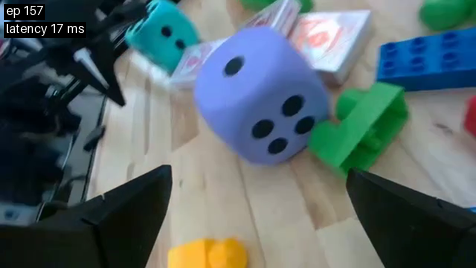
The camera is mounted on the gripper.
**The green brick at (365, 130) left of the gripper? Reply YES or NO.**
NO

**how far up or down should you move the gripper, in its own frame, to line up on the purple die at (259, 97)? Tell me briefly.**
2.5 centimeters up in the wrist view.

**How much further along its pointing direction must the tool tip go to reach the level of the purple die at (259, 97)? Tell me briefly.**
5.4 centimeters along the approach axis.

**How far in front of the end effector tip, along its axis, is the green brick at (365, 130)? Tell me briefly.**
About 4.4 centimeters along the axis.

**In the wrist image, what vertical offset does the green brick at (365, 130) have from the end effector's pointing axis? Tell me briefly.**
The green brick at (365, 130) is 0.6 centimeters up.

